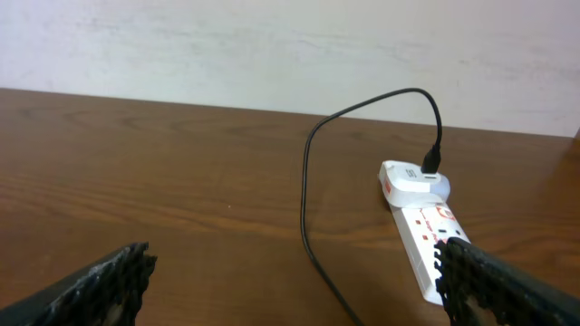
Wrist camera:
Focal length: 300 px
If the gripper were to line up with the black plug near <431, 159>, would it shift left or right?
Answer:
right
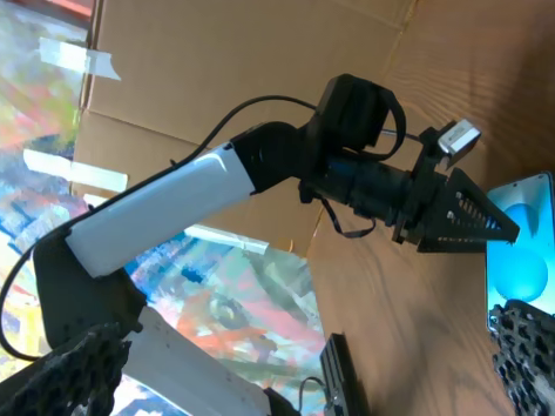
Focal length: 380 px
If the gripper were to line up with the phone near <525, 262>, would it shift left or right?
Answer:
right
